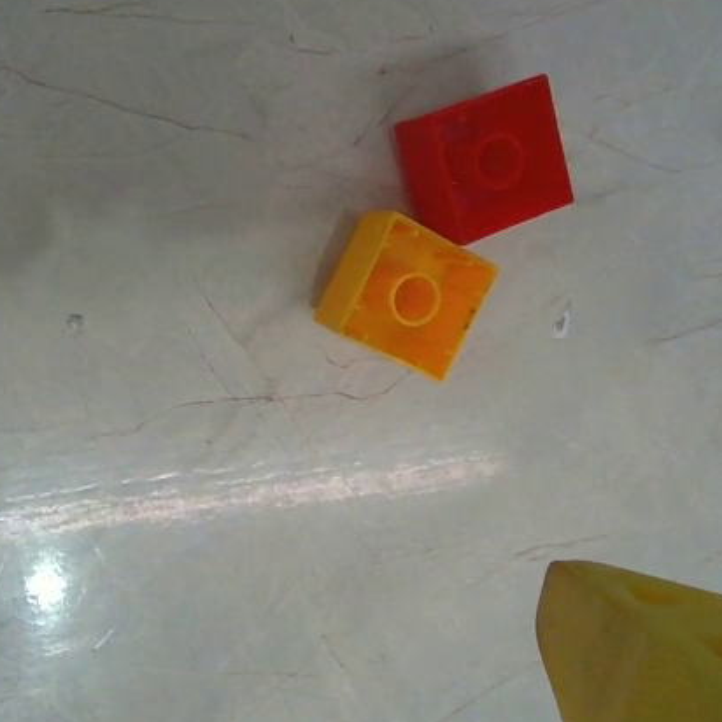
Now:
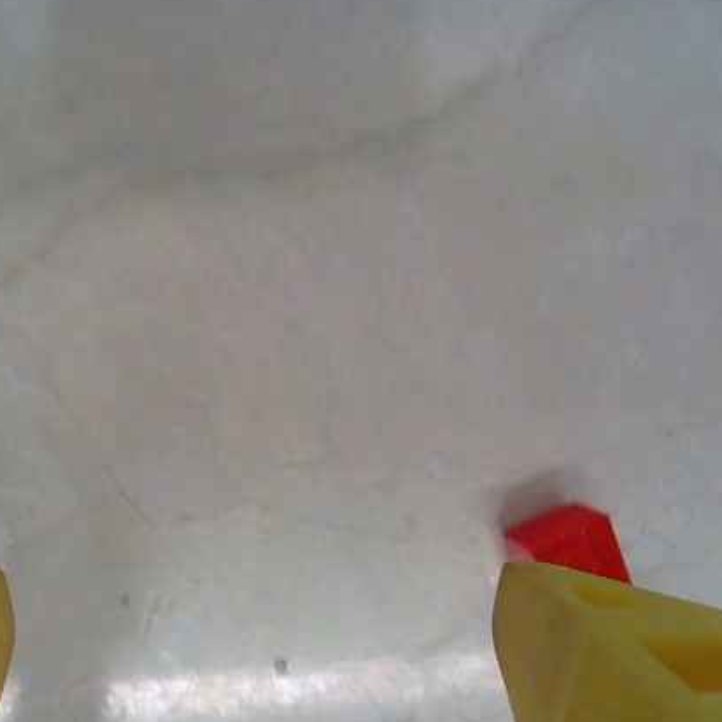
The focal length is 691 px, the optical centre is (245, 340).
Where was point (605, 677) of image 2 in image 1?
on the gripper
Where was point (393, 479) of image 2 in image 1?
[231, 41]
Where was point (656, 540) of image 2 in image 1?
[608, 150]
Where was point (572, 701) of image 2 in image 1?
on the gripper
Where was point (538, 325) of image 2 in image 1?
out of view
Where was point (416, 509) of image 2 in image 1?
[268, 89]
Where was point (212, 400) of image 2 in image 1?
out of view
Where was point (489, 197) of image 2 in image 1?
out of view
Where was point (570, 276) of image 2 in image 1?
out of view
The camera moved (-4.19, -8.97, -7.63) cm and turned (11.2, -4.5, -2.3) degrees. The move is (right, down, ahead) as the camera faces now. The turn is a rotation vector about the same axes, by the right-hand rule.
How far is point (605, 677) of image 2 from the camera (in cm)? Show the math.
Same point in image 1: it moves with the camera, so can't triangulate
Estimated depth: about 6.6 cm
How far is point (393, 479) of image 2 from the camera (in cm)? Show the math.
Same point in image 1: (231, 41)
Lens distortion: small
Corrected for the turn = (231, 41) rotated by (-11.2, 4.5, 2.3) degrees = (293, 191)
Parallax in y = 191 - 479 = -288 px
Pixels from centre = 191 - 340 = -149 px
Depth = (focal length * move down - pixels from centre * move ahead) / parallax = (691 * (-8.97) - (-149) * (-7.63)) / (-288) = (-6198.27 - 1136.87) / (-288) = -7335.14 / (-288) = 25.5 cm
